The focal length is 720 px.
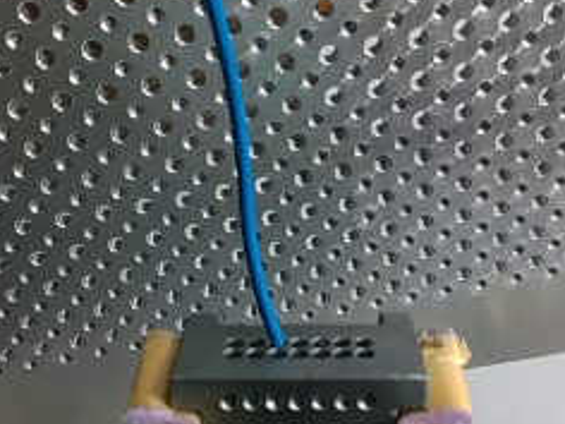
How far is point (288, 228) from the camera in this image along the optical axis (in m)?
0.378

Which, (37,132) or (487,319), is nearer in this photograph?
(37,132)

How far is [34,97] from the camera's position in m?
0.323

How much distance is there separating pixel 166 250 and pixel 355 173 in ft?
0.344

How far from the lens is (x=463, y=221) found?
15.07 inches

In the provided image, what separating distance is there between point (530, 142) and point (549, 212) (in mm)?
47

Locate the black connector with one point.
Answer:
(298, 394)

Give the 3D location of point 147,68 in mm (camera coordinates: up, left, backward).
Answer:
(63, 59, -320)

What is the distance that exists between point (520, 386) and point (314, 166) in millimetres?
225

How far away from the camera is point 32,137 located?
0.333 meters

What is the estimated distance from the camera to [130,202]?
35.6cm

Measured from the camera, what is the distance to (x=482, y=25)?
31.8cm

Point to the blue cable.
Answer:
[245, 171]

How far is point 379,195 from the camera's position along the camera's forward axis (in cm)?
37.2

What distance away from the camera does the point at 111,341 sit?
1.323 ft

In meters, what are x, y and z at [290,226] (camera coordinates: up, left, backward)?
(-0.008, -0.004, -0.378)

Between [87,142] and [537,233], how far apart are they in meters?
0.241

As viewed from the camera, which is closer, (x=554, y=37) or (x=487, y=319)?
(x=554, y=37)
